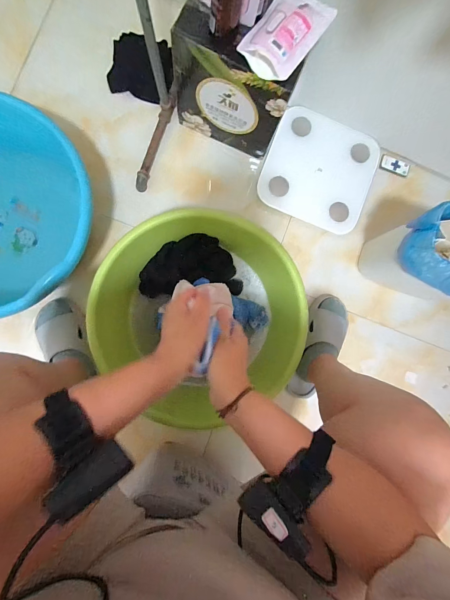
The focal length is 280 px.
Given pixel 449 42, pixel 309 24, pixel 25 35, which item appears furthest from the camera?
pixel 25 35

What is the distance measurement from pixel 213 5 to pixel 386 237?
0.617 meters

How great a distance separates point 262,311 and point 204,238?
0.239 meters

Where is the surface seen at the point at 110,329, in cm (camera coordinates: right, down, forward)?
(-24.5, 6.4, 59.9)

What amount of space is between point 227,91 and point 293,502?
0.712 meters

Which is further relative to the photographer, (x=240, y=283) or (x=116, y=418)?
(x=240, y=283)

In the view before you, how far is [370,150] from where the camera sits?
0.765 m

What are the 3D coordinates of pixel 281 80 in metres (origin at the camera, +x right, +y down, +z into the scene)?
(0.103, -0.397, 0.505)

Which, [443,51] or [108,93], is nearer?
[443,51]

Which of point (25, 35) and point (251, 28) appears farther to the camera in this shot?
point (25, 35)

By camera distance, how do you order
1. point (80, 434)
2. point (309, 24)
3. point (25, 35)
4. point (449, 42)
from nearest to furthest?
point (80, 434) < point (309, 24) < point (449, 42) < point (25, 35)

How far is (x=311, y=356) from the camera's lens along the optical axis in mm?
714

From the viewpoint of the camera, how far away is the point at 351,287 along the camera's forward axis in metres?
0.761

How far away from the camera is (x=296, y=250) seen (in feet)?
2.566

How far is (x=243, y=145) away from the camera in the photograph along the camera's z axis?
0.740 meters

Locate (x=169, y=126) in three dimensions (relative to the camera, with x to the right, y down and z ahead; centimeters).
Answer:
(-14.7, -45.7, 73.6)

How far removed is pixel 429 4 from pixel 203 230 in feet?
2.104

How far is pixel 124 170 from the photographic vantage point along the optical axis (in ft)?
2.357

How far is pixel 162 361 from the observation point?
0.309 metres

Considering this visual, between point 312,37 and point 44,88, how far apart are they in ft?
2.230

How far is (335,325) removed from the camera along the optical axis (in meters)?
0.737

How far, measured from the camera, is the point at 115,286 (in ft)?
1.939

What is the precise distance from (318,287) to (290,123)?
45.0 centimetres
